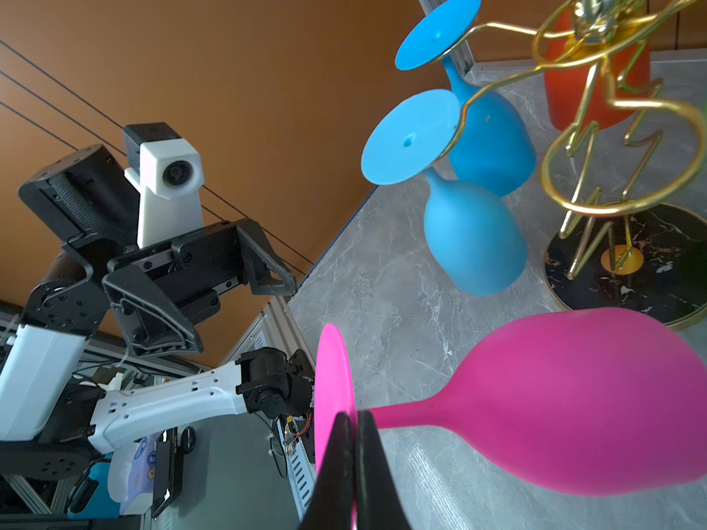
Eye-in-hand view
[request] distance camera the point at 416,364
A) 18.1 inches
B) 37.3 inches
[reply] A
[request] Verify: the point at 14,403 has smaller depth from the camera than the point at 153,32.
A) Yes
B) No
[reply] A
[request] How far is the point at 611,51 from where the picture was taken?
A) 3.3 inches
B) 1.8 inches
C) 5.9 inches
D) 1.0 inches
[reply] C
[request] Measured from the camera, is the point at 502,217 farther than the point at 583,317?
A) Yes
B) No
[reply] A
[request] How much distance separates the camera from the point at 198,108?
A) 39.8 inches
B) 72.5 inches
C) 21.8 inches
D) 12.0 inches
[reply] C
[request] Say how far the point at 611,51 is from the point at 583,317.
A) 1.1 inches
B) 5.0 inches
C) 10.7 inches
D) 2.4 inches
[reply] B
